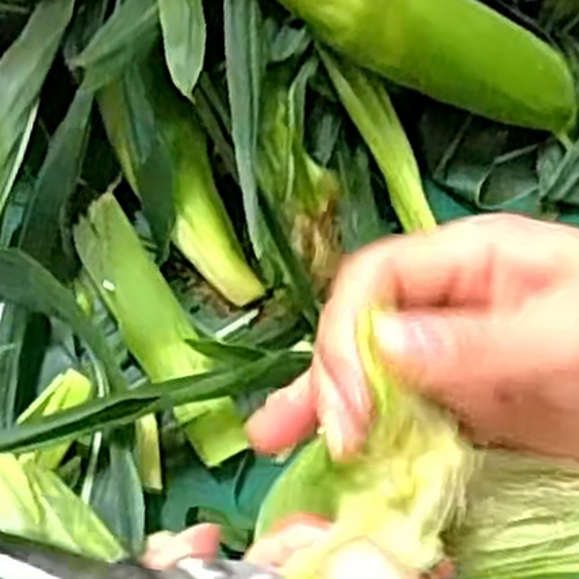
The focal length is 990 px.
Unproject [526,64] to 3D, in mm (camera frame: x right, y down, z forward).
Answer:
(130, -123, 560)

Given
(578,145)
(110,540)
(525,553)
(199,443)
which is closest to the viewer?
(525,553)

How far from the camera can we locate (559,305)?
0.260 meters

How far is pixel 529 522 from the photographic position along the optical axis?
0.972ft

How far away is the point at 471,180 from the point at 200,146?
16.8 cm

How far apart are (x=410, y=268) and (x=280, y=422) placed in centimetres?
5.3

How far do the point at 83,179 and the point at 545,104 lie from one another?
264 millimetres

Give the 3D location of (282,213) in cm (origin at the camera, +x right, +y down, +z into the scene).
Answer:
(-0.4, -4.1, 53.6)

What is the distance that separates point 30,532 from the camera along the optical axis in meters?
0.435

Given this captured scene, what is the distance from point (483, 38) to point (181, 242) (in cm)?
19.5

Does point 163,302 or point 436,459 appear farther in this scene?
point 163,302

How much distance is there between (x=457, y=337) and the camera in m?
0.253

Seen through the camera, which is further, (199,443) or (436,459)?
(199,443)

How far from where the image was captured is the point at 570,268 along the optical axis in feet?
0.871

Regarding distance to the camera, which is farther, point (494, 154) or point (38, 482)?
point (494, 154)

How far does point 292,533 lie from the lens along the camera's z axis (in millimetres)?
260

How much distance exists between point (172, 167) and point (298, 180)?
69 mm

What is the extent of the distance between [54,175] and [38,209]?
0.020 m

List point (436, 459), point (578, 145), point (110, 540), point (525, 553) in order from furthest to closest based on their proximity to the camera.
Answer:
point (578, 145), point (110, 540), point (525, 553), point (436, 459)

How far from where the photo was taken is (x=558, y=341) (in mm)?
257

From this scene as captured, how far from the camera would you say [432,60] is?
53.2cm

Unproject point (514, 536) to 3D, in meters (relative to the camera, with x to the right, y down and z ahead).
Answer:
(0.066, 0.073, 0.296)

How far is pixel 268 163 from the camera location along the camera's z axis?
1.733ft
